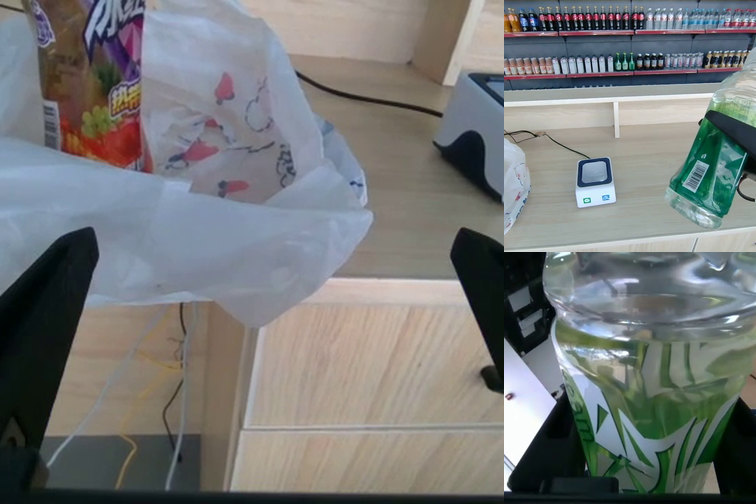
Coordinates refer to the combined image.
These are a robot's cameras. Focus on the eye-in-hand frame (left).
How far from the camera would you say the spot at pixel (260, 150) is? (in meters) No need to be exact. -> 0.36 m
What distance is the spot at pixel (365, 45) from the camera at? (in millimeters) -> 668 mm
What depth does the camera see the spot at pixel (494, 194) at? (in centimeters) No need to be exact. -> 35 cm
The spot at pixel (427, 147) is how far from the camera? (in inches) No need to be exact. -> 16 in
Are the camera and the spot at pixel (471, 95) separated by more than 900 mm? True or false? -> false
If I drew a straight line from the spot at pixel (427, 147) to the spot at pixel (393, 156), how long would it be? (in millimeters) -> 44 mm
